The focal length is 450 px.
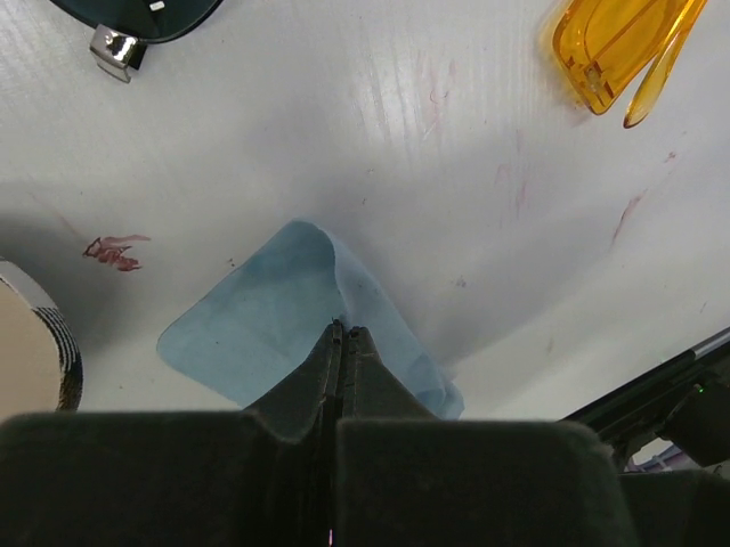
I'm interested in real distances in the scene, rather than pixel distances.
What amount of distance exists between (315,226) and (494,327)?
0.12 m

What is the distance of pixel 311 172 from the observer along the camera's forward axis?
0.492 feet

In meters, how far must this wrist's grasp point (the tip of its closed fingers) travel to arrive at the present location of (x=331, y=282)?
0.03

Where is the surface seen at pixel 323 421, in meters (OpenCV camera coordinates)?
(-0.007, 0.023, 0.073)

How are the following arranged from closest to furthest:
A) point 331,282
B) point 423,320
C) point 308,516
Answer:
point 308,516 < point 331,282 < point 423,320

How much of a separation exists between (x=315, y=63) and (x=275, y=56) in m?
0.01

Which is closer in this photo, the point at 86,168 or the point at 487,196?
the point at 86,168

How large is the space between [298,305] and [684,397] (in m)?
0.34

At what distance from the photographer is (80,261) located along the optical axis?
5.33 inches

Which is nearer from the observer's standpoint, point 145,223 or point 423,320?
point 145,223

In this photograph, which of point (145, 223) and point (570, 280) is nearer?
point (145, 223)

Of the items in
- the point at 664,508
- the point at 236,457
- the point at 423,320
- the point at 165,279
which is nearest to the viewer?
the point at 236,457

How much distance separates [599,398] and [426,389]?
0.591 ft

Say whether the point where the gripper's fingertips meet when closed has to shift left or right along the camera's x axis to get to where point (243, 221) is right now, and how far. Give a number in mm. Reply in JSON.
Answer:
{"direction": "left", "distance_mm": 35}

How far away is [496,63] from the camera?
0.510 feet

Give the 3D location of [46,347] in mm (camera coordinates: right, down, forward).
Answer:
(-76, 16, 104)

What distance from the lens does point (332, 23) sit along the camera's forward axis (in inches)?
5.07

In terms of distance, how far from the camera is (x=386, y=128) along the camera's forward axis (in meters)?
0.15

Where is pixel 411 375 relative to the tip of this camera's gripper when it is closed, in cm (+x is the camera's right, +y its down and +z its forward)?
(2.7, 2.7, 6.1)

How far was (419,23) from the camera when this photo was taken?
138 millimetres

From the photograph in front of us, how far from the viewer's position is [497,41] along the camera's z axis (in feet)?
0.50

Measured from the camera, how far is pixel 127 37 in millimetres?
107

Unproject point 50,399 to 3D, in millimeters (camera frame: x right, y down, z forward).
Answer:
(-76, 29, 105)

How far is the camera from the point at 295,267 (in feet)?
0.55

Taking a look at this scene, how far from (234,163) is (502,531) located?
132 millimetres

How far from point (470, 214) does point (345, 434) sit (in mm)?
164

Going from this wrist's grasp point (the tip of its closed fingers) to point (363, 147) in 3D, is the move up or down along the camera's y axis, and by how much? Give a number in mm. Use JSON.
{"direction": "up", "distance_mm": 64}
